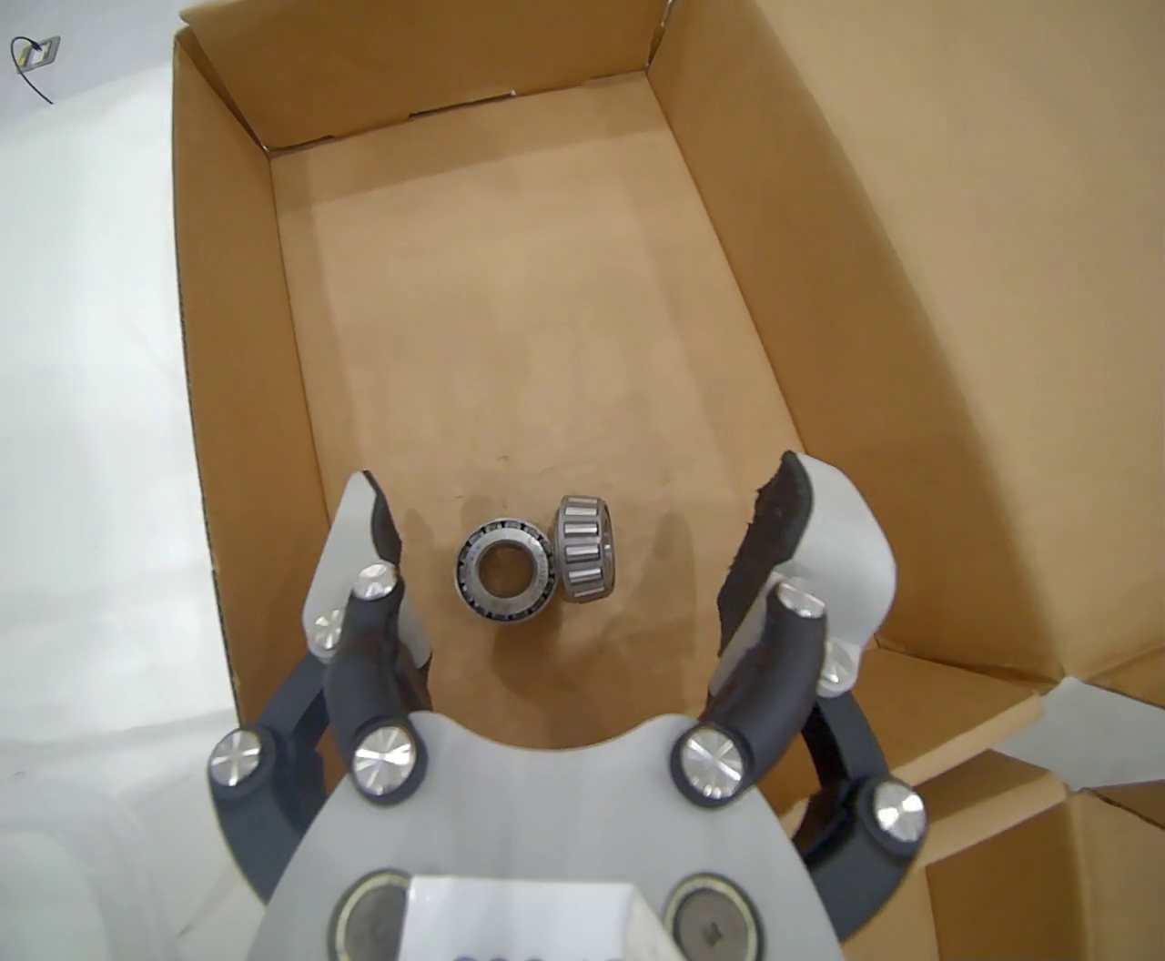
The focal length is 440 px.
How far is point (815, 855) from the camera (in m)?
0.06
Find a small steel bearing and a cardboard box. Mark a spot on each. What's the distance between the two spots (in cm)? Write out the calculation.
Small steel bearing: pixel (507, 531), depth ≈ 15.9 cm
Cardboard box: pixel (503, 255), depth ≈ 19.5 cm
Difference in the image plane ≈ 11.9 cm
Depth difference = 19.5 - 15.9 = 3.6 cm
Straight-line distance = √(difference in the image plane² + depth difference²) = √(11.9² + 3.6²) = 12.4 cm
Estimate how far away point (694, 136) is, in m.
0.20
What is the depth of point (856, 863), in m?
0.05
